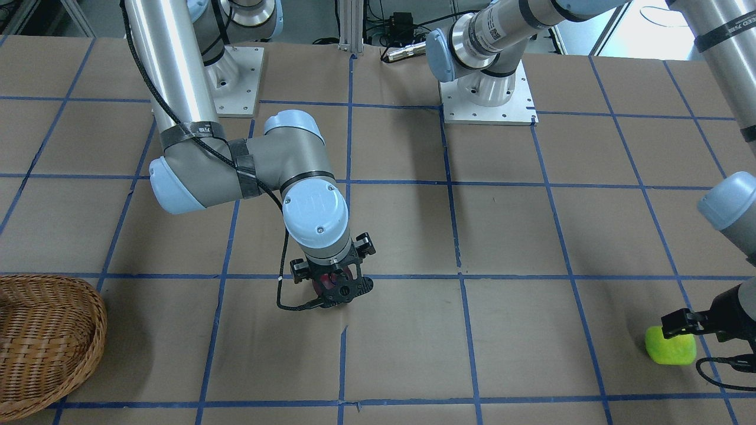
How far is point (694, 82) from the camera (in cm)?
120.4
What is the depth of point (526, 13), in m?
0.683
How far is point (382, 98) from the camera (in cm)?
110.7
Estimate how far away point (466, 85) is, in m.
1.093
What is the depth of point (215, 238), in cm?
88.0
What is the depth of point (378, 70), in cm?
116.0
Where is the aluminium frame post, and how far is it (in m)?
(351, 33), 1.145 m
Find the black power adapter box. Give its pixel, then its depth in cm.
(398, 28), 223.9 cm
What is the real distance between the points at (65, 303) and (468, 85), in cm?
101.9
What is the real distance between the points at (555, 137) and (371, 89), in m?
0.505
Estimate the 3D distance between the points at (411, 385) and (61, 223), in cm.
81.0
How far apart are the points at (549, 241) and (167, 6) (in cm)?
82.3
